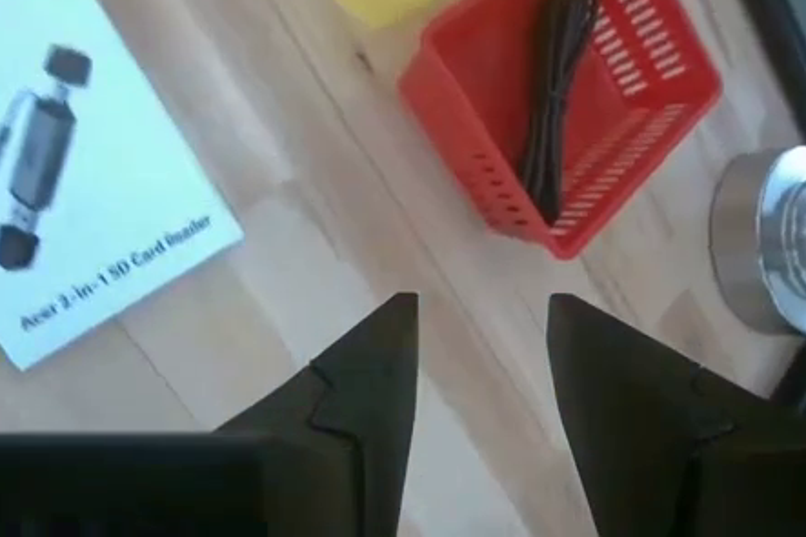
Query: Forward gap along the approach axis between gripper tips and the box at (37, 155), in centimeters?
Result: 9.3
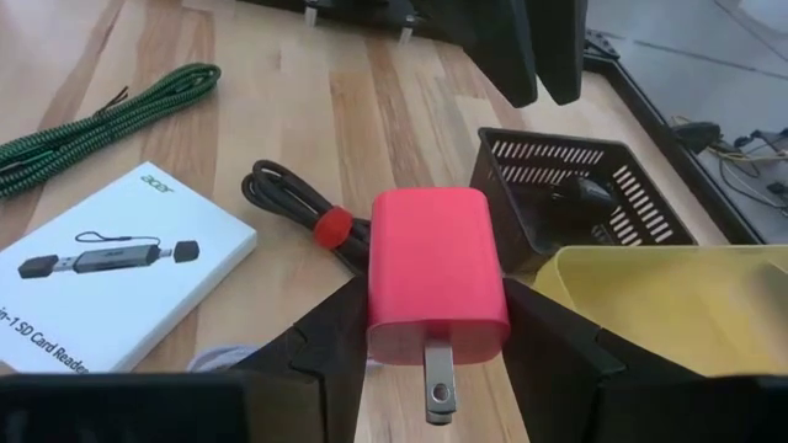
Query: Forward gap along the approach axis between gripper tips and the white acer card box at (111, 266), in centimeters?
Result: 8.4
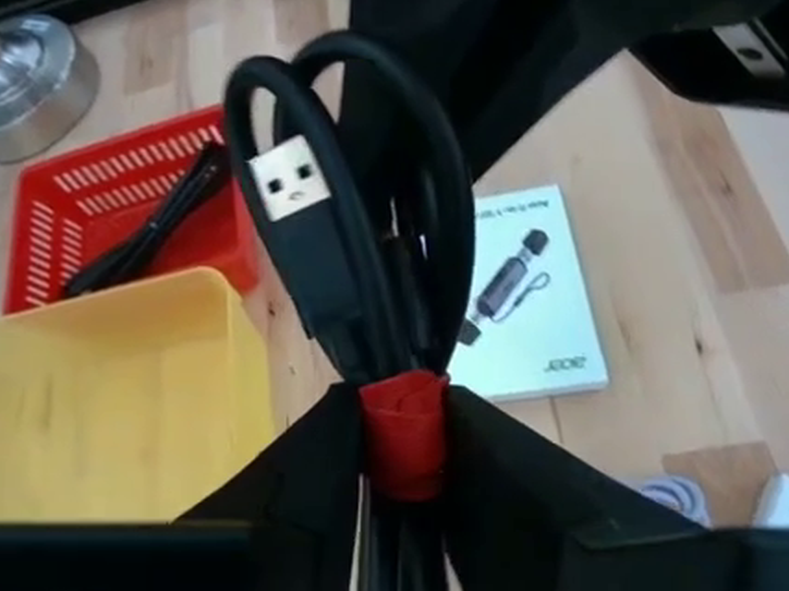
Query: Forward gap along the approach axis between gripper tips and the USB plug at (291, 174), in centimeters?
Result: 0.6
